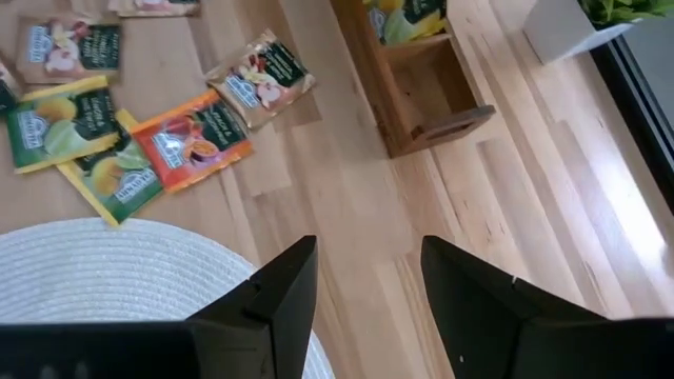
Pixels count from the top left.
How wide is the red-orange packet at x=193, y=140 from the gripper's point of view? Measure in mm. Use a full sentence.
The red-orange packet at x=193, y=140 measures 79mm across.
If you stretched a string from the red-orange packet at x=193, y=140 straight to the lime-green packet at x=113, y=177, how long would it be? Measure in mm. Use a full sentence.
The Euclidean distance from the red-orange packet at x=193, y=140 to the lime-green packet at x=113, y=177 measures 66mm.
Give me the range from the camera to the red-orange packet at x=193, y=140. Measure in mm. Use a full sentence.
The estimated depth of the red-orange packet at x=193, y=140 from the camera is 279mm.
